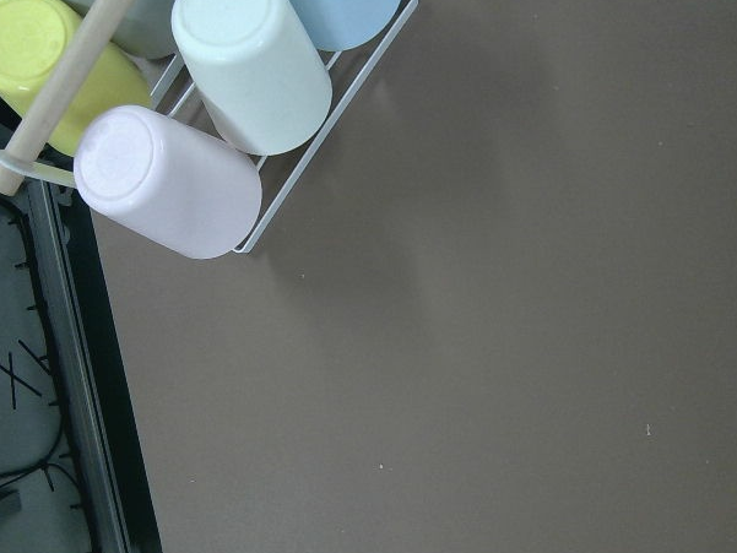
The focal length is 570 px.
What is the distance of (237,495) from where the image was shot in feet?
1.45

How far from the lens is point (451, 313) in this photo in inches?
16.25

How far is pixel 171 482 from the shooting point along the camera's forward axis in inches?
17.80

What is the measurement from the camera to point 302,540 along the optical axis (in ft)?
1.42

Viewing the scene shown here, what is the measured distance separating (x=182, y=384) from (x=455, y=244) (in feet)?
0.79

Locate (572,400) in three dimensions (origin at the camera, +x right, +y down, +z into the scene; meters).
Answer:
(0.142, 0.086, 0.399)

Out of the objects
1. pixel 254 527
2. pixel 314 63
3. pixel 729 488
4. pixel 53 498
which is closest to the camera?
pixel 314 63

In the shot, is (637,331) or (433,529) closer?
(637,331)

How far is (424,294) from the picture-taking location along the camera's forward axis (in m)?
0.42

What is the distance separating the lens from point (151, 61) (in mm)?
442

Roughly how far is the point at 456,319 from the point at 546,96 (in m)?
0.17

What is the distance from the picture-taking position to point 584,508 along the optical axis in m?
0.40

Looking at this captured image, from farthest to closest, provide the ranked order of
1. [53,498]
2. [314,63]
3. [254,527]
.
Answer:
[53,498] → [254,527] → [314,63]

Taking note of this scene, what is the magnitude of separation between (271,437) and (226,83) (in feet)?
0.88

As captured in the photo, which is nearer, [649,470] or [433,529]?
[649,470]

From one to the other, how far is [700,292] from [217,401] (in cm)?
35.7

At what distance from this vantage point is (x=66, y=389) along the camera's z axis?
1.25 m

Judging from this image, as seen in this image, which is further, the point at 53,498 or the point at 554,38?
the point at 53,498

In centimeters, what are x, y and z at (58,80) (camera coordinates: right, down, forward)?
(-14.8, -9.4, 27.1)

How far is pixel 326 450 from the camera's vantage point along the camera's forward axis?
430 millimetres

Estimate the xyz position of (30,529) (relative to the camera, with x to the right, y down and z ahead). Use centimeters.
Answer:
(-76.2, 56.9, 126.7)

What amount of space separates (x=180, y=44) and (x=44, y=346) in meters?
1.20

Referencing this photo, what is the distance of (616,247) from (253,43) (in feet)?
0.89
